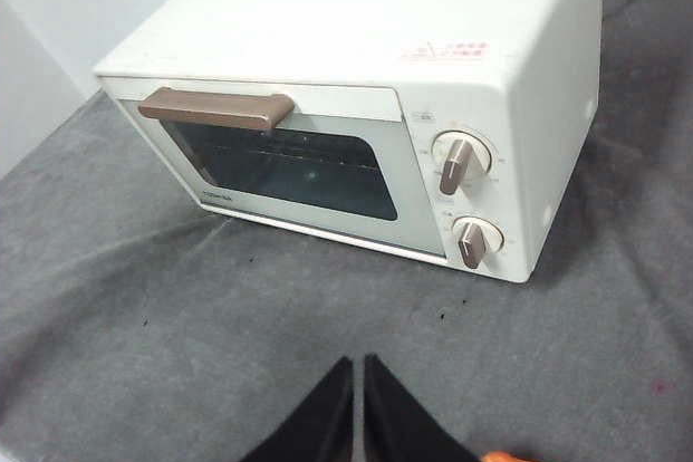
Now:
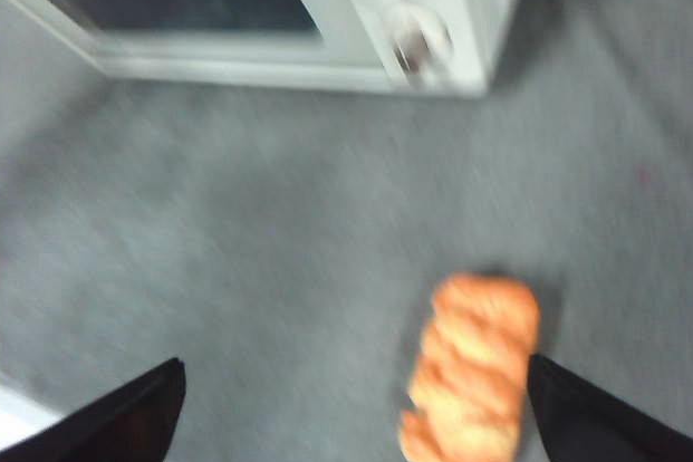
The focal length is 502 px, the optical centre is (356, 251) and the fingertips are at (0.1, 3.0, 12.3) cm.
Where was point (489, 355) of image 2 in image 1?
out of view
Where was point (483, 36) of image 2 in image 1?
[531, 246]
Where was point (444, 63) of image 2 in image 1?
[498, 263]
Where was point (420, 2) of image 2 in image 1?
[485, 219]
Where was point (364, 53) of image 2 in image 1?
[432, 243]
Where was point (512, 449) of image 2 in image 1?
out of view
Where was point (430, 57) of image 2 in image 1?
[487, 257]
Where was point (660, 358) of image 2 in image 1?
out of view
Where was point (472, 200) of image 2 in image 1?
[509, 381]
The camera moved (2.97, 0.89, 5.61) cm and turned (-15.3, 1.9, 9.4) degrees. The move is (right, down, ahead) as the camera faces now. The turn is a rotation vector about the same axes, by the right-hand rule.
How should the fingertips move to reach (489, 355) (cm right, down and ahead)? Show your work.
Match in image 1: out of view, so can't triangulate
Estimated depth: about 25.7 cm
Right of the camera = (x - centre x) * depth / focal length = (489 - 356) * 25.7 / 502 = 6.8 cm
Down from the camera = (y - centre y) * depth / focal length = (355 - 251) * 25.7 / 502 = 5.3 cm
Offset = (right, down, depth) - fingertips = (6.8, 5.3, 25.7) - (0.1, 3.0, 12.3) = (6.7, 2.3, 13.4) cm
Is that point where the fingertips would close? no
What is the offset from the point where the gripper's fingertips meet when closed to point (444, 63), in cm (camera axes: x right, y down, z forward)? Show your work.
Match in image 1: (498, 263)
Lens distortion: small
With the camera's turn undone = (498, 263) rotated by (15.3, -1.9, -9.4) degrees = (474, 105)
Disparity in y = 105 - 63 = 42 px
Pixels from centre = 105 - 251 = -146 px
Depth = (focal length * move down - pixels from centre * move ahead) / disparity = (502 * 0.89 - (-146) * 5.61) / 42 = (446.78 - (-819.06)) / 42 = 1265.84 / 42 = 30.1 cm
Right of the camera = (x - centre x) * depth / focal length = (444 - 356) * 30.1 / 502 = 5.3 cm
Down from the camera = (y - centre y) * depth / focal length = (63 - 251) * 30.1 / 502 = -11.3 cm
Offset = (right, down, depth) - fingertips = (5.3, -11.3, 30.1) - (0.1, 3.0, 12.3) = (5.2, -14.3, 17.8) cm
Is that point where the fingertips would close? no
